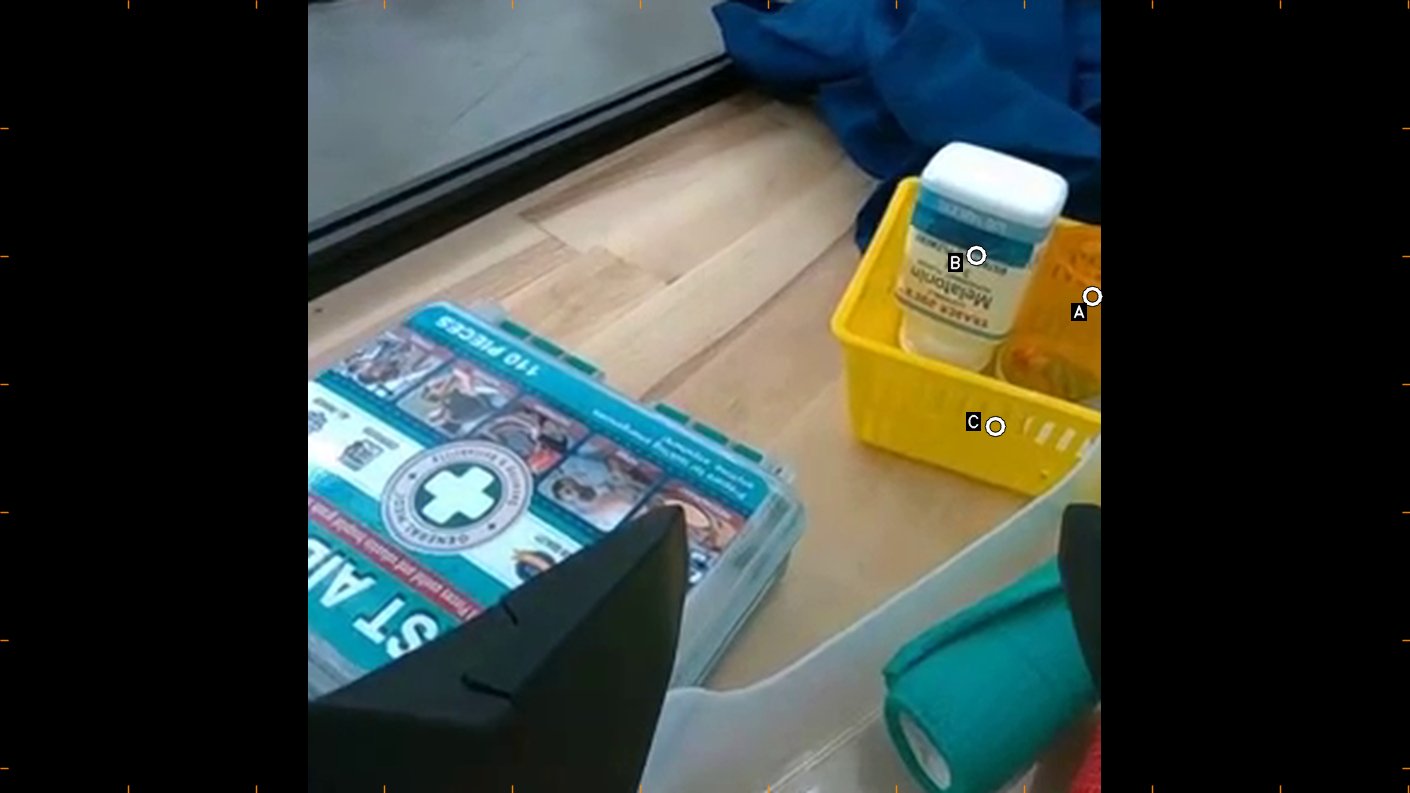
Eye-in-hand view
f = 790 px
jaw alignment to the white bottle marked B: right: 4.8 centimetres / up: 0.9 centimetres
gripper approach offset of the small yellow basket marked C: 14.3 centimetres
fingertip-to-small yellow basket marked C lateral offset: right: 5.1 centimetres
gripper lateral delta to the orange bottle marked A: right: 9.6 centimetres
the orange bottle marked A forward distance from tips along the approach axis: 19.2 centimetres
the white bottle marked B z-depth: 27.3 centimetres
